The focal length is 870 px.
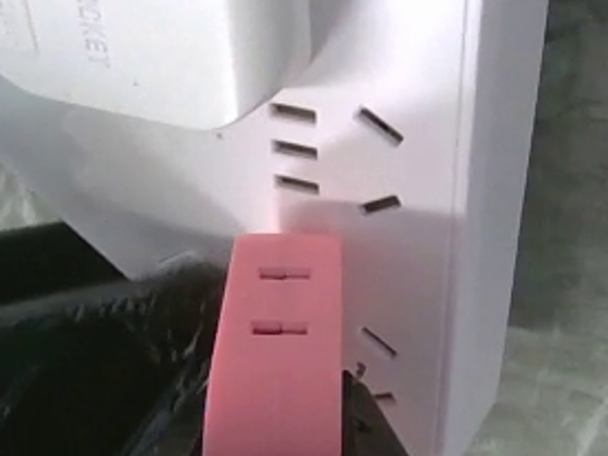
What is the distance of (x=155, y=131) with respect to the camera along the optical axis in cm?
14.9

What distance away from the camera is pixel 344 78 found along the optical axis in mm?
125

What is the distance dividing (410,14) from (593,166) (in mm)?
60

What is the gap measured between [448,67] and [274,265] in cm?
3.7

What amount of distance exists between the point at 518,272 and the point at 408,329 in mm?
47

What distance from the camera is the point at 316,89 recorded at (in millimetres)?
128

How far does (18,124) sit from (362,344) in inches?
3.08

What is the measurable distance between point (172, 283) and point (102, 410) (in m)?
0.025

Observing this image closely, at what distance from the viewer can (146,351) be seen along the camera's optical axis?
0.480 ft

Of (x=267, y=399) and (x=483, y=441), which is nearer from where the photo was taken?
(x=267, y=399)

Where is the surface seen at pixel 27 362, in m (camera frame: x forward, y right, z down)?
(0.143, -0.046, 0.022)

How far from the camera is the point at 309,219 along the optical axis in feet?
0.469

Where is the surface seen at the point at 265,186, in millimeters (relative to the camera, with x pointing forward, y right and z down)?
(143, -6, -7)

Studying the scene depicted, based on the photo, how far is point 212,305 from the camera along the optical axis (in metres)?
0.147

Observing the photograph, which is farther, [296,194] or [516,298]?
[516,298]

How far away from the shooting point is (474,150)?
0.406 ft

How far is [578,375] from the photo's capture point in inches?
7.65

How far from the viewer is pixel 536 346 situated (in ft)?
0.644

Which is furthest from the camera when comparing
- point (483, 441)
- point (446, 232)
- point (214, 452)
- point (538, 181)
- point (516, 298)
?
point (483, 441)

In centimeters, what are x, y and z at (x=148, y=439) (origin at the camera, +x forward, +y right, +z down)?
(14.6, -2.6, 3.6)

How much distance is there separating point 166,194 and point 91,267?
0.066 meters

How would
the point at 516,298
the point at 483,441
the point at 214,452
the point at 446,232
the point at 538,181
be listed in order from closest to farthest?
the point at 214,452 < the point at 446,232 < the point at 538,181 < the point at 516,298 < the point at 483,441
